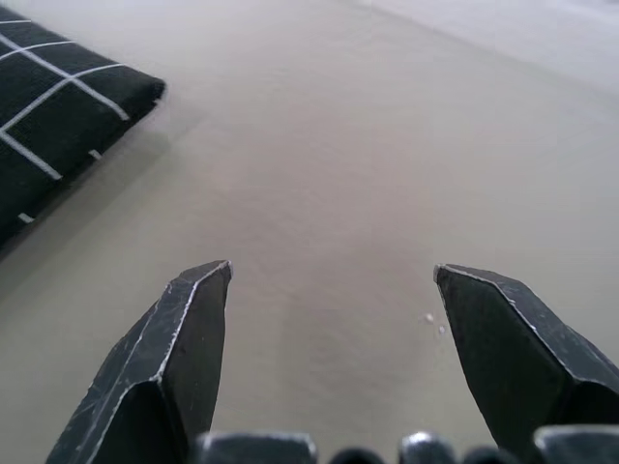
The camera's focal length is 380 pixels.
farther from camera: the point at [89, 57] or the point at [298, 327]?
the point at [89, 57]

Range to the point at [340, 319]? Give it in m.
0.131 metres

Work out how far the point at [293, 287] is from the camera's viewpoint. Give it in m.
0.140 metres

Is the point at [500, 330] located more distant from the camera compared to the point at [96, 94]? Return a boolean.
false

